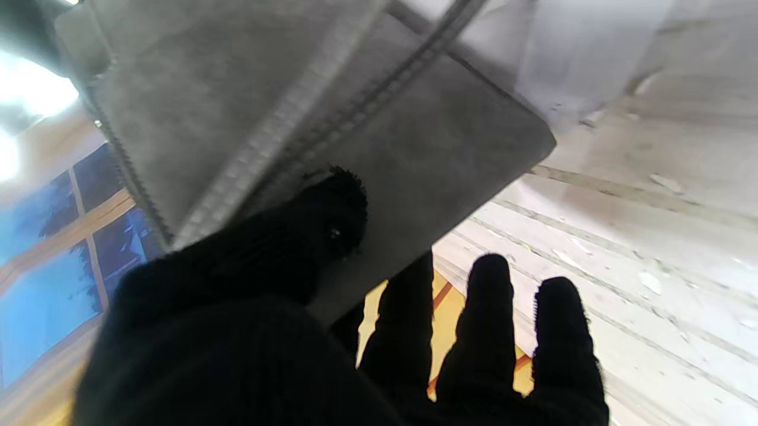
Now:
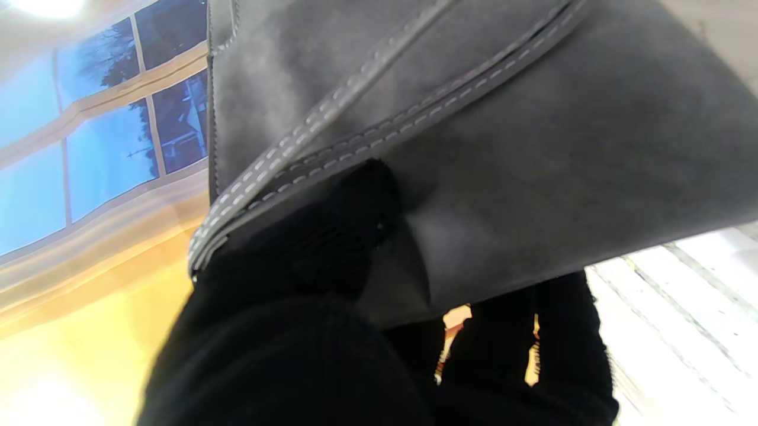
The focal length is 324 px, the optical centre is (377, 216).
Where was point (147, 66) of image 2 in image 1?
[86, 209]
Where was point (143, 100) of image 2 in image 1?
[83, 241]
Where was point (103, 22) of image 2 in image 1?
[41, 180]
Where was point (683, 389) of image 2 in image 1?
[622, 350]
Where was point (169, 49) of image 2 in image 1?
[108, 188]
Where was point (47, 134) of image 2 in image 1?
out of view
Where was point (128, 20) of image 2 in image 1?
[66, 173]
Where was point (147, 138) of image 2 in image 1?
[88, 276]
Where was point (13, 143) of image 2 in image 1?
out of view
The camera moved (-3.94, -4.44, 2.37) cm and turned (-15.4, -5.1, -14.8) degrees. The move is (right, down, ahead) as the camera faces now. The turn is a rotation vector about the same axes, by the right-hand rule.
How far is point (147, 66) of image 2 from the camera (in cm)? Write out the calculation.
Match in image 1: (86, 209)
Lens distortion: small
Without the rotation = (86, 209) rotated by (15.4, 5.1, 14.8) degrees = (138, 52)
Parallax in y = 52 − 66 = -14 px
Pixels from centre = 52 − 216 = -164 px
Depth = (focal length × move down − pixels from centre × move ahead) ÷ parallax = (324 × (-4.44) − (-164) × 2.37) ÷ (-14) = (-1438.56 − (-388.68)) ÷ (-14) = -1049.88 ÷ (-14) = 75.0 cm
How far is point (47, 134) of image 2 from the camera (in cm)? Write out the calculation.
Match in image 1: out of view, so can't triangulate
Depth by eye ≈ 73.8 cm
